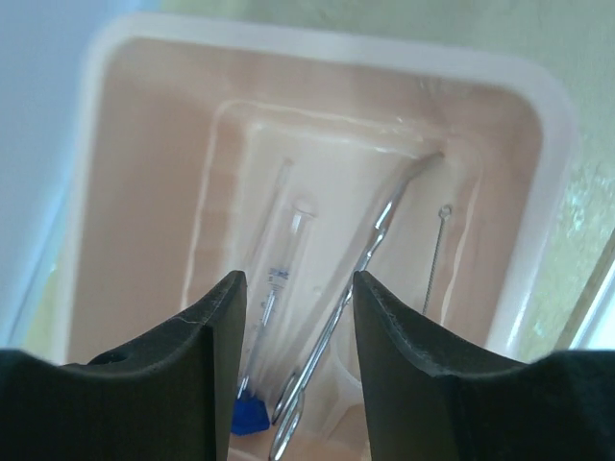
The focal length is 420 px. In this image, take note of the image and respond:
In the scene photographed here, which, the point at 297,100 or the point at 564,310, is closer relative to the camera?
the point at 297,100

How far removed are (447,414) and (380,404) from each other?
47 millimetres

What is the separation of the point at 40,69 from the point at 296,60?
255 millimetres

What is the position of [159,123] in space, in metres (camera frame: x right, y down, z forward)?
(-0.085, -0.062, 0.240)

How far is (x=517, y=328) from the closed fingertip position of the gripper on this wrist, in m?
0.084

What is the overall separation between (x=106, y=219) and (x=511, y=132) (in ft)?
0.656

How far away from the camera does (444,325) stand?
0.302 meters

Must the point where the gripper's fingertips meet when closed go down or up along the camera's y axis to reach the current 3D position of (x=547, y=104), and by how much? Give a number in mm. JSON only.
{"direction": "up", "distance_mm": 62}

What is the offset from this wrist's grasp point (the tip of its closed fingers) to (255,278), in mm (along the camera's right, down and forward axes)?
(-39, 21, 186)

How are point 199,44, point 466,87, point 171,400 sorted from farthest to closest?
point 199,44
point 466,87
point 171,400

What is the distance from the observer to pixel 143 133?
0.231 metres

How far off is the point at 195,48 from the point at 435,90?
0.355 feet

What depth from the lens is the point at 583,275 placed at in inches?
10.86

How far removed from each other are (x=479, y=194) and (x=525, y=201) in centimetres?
14.2

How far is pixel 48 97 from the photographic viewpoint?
13.29 inches

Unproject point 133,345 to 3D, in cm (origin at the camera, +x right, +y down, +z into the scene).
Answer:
(-3.5, 2.3, 8.2)

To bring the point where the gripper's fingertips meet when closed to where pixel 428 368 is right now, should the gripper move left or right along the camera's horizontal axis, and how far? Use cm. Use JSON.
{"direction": "right", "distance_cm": 2.2}

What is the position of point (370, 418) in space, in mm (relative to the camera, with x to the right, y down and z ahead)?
(17, 51, 112)

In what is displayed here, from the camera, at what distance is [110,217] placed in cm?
22.4

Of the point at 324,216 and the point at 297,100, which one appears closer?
the point at 297,100

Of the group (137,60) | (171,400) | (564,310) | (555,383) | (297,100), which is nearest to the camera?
(555,383)

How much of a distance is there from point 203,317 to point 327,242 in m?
0.223

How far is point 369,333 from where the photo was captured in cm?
11.2

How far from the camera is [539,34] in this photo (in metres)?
0.273

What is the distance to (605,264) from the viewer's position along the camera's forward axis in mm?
270

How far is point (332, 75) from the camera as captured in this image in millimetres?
185
